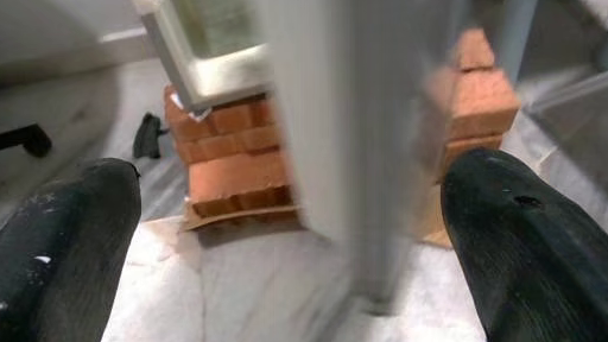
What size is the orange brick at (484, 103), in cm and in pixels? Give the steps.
Real span: about 9.6 cm
Opposite edges: (454, 106), (518, 100)
Apparent span = sqrt((518 - 454)^2 + (106 - 100)^2) = 64 px
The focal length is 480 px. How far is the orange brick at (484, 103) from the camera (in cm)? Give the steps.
Distance from the camera = focal length * real span / apparent span = 480 * 9.6 / 64 = 72.0 cm
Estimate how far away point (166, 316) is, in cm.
85.7
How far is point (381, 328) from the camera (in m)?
0.775
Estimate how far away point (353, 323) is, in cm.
78.7
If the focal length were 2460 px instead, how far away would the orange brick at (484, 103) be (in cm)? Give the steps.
Distance from the camera = focal length * real span / apparent span = 2460 * 9.6 / 64 = 369.0 cm
